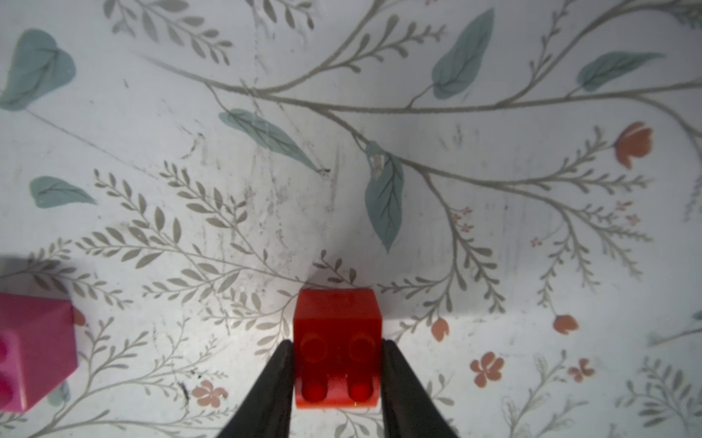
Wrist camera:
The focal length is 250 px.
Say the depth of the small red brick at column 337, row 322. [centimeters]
Roughly 8.6 centimeters.

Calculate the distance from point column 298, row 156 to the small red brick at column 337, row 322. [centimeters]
Roughly 5.8 centimeters.

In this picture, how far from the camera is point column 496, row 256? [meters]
Roughly 0.103 meters.

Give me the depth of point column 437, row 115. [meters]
Roughly 0.091 meters.

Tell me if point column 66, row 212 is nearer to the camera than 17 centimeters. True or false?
True.

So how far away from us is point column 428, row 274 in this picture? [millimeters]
Roughly 104 millimeters.

